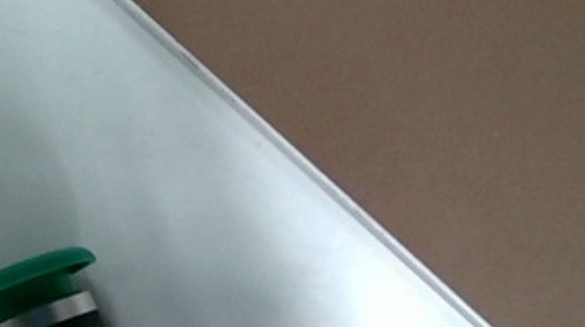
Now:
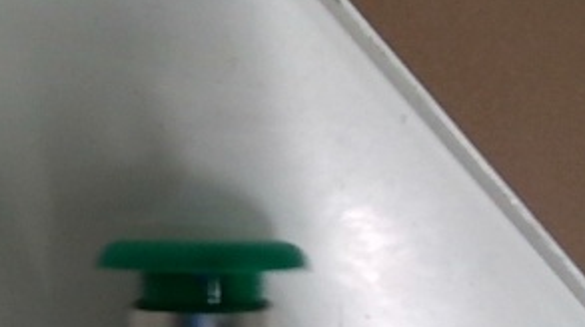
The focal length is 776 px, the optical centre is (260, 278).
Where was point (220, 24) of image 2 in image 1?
[116, 95]
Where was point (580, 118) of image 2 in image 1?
[439, 130]
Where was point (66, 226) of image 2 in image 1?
[22, 251]
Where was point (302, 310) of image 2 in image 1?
[199, 294]
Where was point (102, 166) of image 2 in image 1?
[43, 206]
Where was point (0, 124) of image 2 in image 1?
out of view
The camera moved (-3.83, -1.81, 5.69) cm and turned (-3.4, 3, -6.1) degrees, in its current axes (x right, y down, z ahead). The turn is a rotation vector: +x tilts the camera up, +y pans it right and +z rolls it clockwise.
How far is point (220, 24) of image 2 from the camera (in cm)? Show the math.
Match in image 1: (116, 95)
Lens distortion: small
With the camera's turn undone = (116, 95) rotated by (3.4, -3, 6.1) degrees = (94, 27)
Disparity in x = 94 - 220 = -126 px
Pixels from centre = 94 - 260 = -166 px
Depth = (focal length · move right - pixels from centre · move ahead) / disparity = (776 · (-3.83) - (-166) · 5.69) / (-126) = (-2972.08 - (-944.54)) / (-126) = -2027.54 / (-126) = 16.1 cm
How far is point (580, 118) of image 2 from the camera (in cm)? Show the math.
Match in image 1: (439, 130)
Lens distortion: small
With the camera's turn undone = (439, 130) rotated by (3.4, -3, 6.1) degrees = (416, 102)
Disparity in x = 416 - 580 = -164 px
Pixels from centre = 416 - 260 = 156 px
Depth = (focal length · move right - pixels from centre · move ahead) / disparity = (776 · (-3.83) - 156 · 5.69) / (-164) = (-2972.08 - 887.64) / (-164) = -3859.72 / (-164) = 23.5 cm
